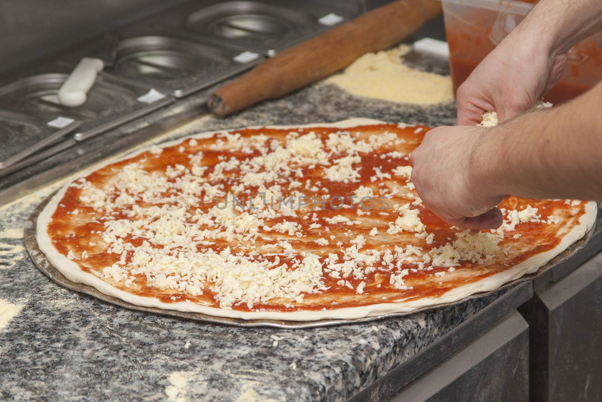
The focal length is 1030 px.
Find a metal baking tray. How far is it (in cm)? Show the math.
Location: (255, 322)
Edge pixels: (32, 259), (584, 246)
Size in the image = sqrt((584 - 32)**2 + (259 - 246)**2) = 552 px
True size ~ 53.2 cm
Depth = focal length * true size / size in the image = 1030 * 53.2 / 552 = 99.3 cm
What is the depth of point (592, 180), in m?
0.776
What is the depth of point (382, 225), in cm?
106.1
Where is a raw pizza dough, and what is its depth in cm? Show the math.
Location: (285, 237)
Edge pixels: (37, 224), (584, 233)
Size in the image = sqrt((584 - 37)**2 + (233 - 224)**2) = 547 px
True size ~ 55.8 cm
Depth = focal length * true size / size in the image = 1030 * 55.8 / 547 = 105.1 cm
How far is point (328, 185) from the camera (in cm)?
115.2
